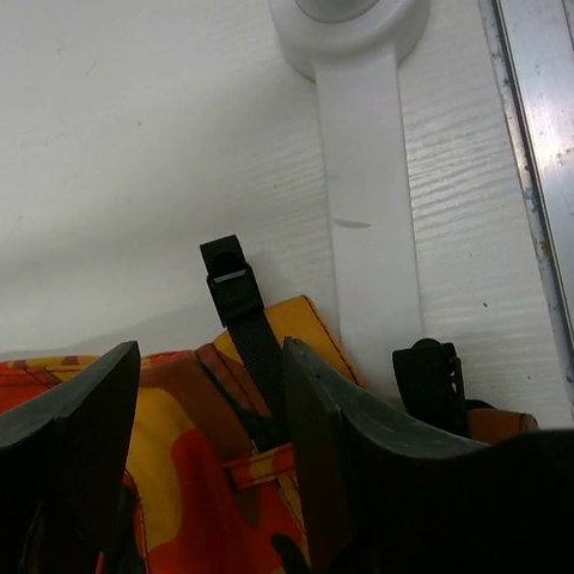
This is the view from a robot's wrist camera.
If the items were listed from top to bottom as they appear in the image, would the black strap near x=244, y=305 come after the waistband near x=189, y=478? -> no
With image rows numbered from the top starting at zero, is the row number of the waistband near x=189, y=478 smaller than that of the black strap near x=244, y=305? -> no
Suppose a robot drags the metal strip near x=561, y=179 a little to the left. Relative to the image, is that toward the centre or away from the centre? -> toward the centre
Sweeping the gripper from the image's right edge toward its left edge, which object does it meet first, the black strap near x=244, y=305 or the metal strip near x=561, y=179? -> the metal strip
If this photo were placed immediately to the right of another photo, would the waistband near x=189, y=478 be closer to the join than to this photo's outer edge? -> yes
